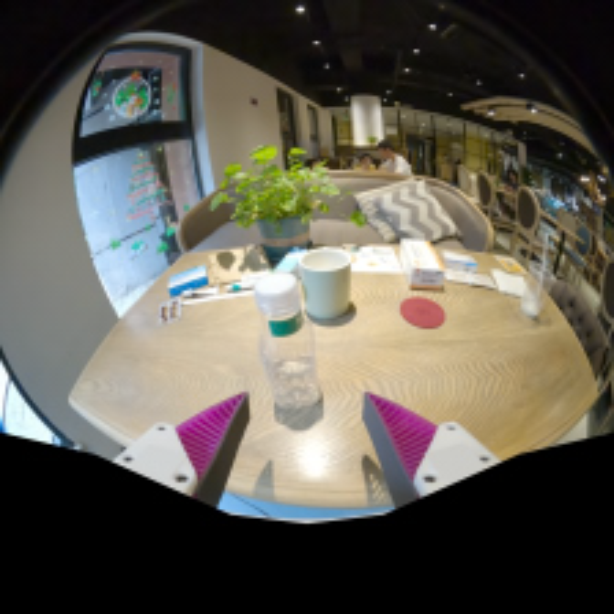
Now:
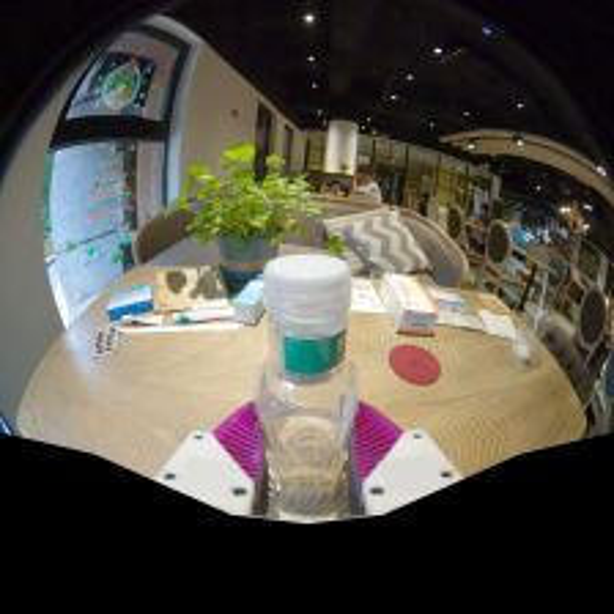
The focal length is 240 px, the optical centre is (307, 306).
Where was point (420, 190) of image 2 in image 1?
[452, 157]
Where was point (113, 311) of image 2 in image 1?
[174, 288]
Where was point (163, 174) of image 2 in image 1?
[195, 167]
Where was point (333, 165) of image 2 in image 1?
[361, 139]
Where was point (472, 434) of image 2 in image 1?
[468, 371]
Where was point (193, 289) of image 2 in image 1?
[241, 264]
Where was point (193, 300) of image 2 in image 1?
[241, 273]
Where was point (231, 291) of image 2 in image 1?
[272, 263]
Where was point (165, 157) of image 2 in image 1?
[195, 152]
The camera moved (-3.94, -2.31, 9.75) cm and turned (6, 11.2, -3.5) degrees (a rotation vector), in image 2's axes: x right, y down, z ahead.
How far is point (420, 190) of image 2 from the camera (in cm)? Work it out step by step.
Match in image 1: (452, 157)
Lens distortion: too large to triangulate
Estimated depth ≈ 518.1 cm
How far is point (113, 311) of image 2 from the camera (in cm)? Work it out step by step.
Match in image 1: (174, 288)
Lens distortion: too large to triangulate
Estimated depth ≈ 34.2 cm
